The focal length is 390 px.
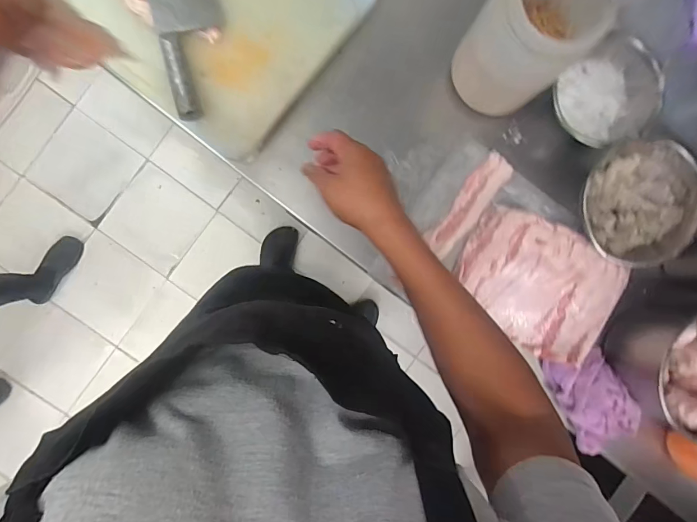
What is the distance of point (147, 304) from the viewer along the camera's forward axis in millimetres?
1354

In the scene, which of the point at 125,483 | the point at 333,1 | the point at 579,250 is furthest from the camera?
the point at 579,250

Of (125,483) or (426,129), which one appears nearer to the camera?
(125,483)

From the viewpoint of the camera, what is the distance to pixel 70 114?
1310 mm

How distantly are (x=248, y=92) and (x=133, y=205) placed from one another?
3.322 ft

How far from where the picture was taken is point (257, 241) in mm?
1361

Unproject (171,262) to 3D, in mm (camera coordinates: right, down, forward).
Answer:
(-621, 7, 1361)

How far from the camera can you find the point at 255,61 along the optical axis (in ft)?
1.72

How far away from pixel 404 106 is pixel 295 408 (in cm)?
46.4

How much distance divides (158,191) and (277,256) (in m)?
0.47

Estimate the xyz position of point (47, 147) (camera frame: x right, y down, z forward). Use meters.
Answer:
(-1.029, -0.390, 1.328)

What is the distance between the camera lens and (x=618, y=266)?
551mm

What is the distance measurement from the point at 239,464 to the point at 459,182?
0.48 meters

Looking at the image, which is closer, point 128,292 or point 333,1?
point 333,1

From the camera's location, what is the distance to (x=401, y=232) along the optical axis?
1.329 ft

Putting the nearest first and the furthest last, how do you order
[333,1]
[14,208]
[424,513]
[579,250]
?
[424,513], [333,1], [579,250], [14,208]

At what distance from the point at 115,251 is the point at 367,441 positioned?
138.1 cm

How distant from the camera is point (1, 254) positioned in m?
1.30

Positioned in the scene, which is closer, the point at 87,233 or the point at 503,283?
the point at 503,283

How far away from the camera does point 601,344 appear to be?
57.5 centimetres

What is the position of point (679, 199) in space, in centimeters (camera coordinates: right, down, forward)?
(46.9, -8.8, 55.0)

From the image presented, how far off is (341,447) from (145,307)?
1.32 metres

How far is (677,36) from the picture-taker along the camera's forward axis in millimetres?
562
